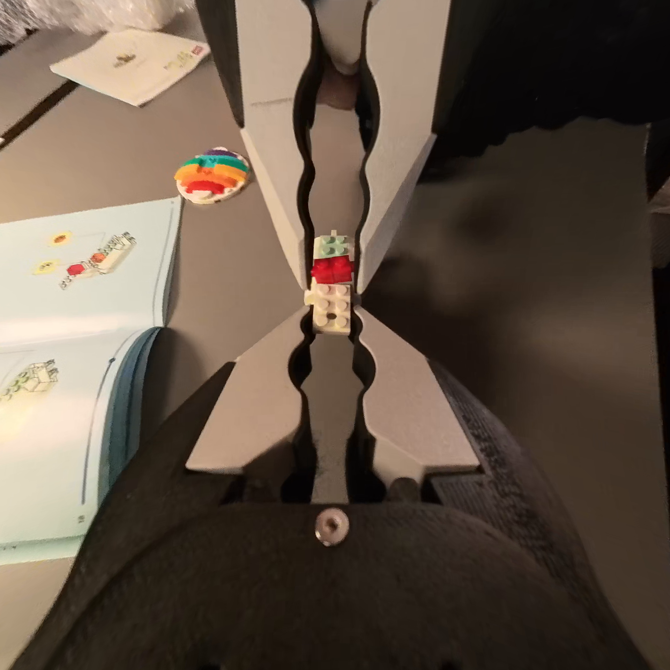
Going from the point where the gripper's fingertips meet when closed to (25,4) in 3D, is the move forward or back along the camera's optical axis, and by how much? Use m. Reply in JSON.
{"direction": "forward", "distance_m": 0.204}

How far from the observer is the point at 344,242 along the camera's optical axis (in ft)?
0.524

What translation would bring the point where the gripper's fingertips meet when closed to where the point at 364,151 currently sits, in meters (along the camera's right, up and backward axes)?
(0.026, 0.146, -0.096)

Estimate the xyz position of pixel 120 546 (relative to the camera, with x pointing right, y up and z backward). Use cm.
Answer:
(-3.9, -3.8, -5.1)

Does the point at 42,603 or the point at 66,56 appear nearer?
the point at 42,603

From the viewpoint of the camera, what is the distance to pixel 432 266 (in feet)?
0.639

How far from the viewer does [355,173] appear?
0.238 meters

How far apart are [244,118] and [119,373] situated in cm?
13.5

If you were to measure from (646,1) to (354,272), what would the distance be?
25.0 centimetres

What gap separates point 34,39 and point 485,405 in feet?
2.357

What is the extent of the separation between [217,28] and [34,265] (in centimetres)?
23.6

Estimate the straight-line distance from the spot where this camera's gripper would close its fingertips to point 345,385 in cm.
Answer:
4.7

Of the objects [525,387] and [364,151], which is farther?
[364,151]

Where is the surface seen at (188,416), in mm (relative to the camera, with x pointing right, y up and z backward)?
(-39, -22, -75)

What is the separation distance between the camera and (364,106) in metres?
0.152

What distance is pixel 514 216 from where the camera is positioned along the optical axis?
20.7 cm

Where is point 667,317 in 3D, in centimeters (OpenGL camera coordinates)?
(21.1, 1.1, -17.8)

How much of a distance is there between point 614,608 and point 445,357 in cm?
12.3

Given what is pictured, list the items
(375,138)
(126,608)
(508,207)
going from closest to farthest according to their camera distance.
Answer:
(126,608), (375,138), (508,207)

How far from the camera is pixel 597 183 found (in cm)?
21.4

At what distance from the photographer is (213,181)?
0.769ft

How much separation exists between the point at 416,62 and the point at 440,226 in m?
0.128

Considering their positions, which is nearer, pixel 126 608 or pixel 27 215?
pixel 126 608

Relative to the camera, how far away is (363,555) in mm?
47

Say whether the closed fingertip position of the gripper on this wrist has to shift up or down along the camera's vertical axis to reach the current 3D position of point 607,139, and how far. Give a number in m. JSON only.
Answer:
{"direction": "up", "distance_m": 0.146}

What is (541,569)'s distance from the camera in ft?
0.150

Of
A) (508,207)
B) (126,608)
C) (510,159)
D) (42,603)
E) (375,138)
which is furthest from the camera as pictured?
(510,159)
